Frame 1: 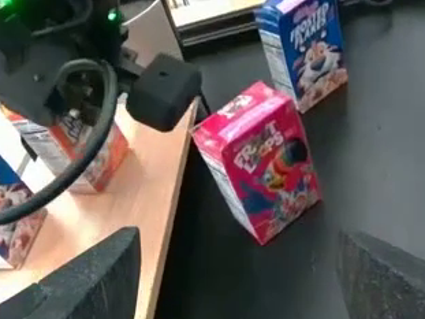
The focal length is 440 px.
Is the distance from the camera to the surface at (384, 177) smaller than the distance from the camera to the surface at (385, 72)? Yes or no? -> Yes.
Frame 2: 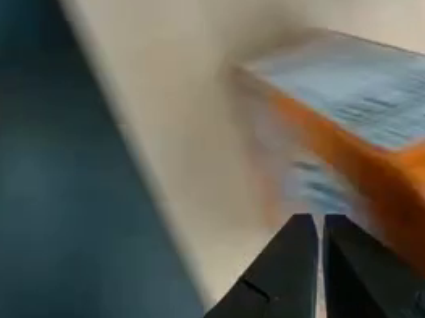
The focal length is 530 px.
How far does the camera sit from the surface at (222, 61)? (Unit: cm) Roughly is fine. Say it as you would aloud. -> Nineteen centimetres.
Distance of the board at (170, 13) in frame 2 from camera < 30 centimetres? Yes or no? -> Yes.
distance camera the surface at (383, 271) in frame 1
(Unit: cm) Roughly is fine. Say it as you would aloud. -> Eight centimetres.
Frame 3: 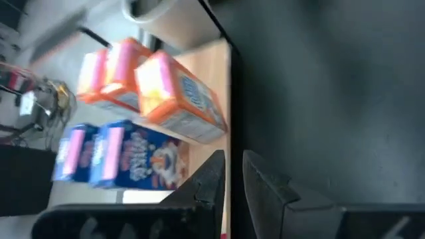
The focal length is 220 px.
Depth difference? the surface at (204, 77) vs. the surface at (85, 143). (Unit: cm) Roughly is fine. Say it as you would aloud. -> Nine centimetres.
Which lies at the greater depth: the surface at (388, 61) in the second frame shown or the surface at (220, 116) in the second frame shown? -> The surface at (220, 116) in the second frame shown.
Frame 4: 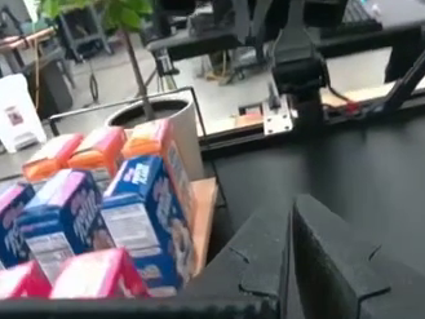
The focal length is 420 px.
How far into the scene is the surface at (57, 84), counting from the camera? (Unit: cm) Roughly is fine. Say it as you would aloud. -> Four hundred forty-four centimetres.
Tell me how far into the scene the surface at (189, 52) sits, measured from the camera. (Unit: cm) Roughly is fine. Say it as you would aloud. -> One hundred fifteen centimetres.
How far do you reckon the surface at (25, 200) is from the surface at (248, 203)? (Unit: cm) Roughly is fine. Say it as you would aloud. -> Twenty-nine centimetres.
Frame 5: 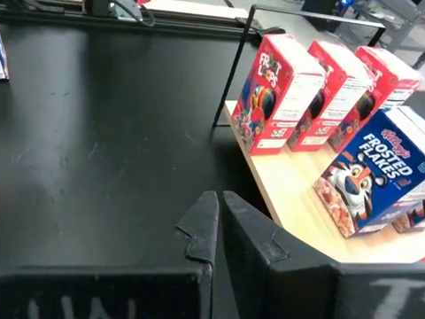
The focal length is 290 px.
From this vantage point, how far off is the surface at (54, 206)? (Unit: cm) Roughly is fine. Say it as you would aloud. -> Thirty centimetres.
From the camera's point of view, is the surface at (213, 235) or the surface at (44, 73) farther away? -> The surface at (44, 73).
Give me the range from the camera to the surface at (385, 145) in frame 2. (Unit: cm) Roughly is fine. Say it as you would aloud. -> Ten centimetres.
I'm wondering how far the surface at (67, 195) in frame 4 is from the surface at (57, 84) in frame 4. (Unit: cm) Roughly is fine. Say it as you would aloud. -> Four hundred forty-one centimetres.
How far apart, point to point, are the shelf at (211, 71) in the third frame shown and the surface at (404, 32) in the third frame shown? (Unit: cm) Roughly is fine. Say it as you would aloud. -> Twenty-six centimetres.
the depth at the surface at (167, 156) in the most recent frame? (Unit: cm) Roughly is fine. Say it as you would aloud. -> Thirty-nine centimetres.
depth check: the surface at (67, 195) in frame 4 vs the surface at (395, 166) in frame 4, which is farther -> The surface at (395, 166) in frame 4.
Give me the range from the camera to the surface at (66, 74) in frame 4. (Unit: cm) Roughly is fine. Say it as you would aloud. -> Four hundred ninety-seven centimetres.
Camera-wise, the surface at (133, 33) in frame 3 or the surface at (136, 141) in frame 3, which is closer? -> The surface at (136, 141) in frame 3.
